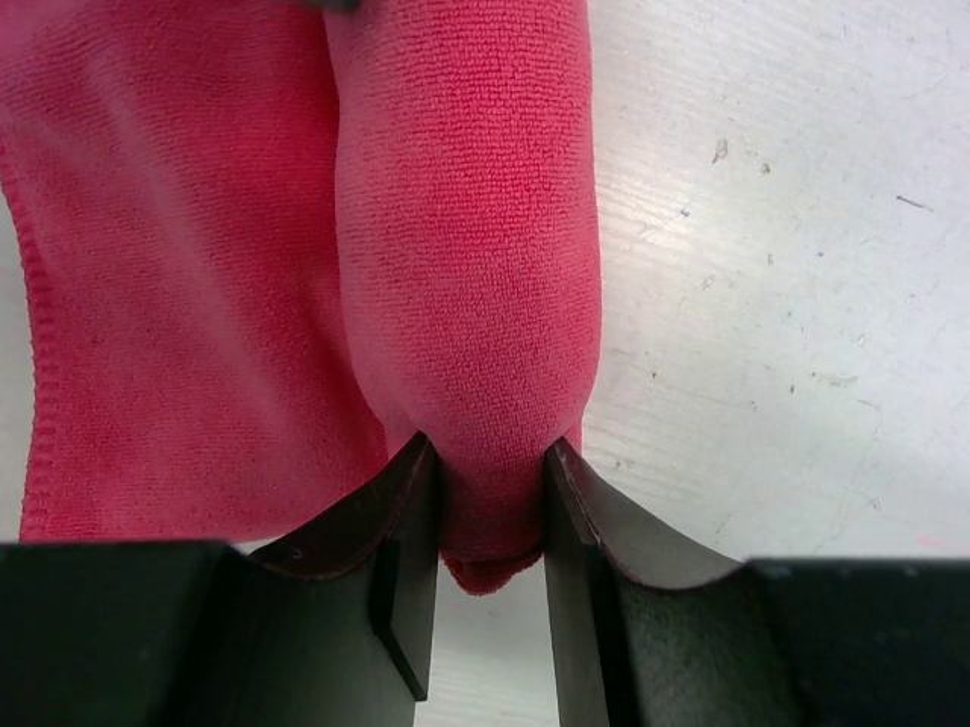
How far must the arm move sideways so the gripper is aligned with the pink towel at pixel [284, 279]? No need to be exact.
left by 5 cm
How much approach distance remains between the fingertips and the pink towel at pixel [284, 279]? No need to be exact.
3 cm
